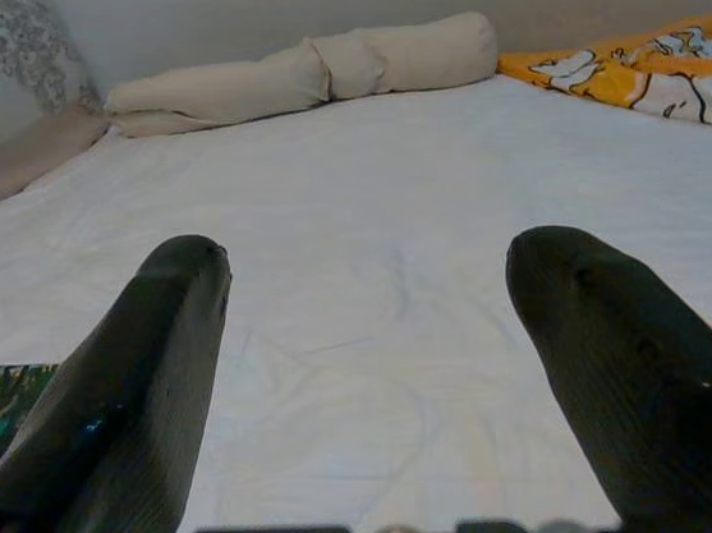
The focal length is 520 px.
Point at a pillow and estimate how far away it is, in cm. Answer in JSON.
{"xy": [285, 70], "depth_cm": 107.3}
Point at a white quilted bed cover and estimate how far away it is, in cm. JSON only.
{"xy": [381, 396], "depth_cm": 34.1}
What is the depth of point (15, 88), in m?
1.068
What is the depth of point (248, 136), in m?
0.977
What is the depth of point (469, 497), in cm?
26.9
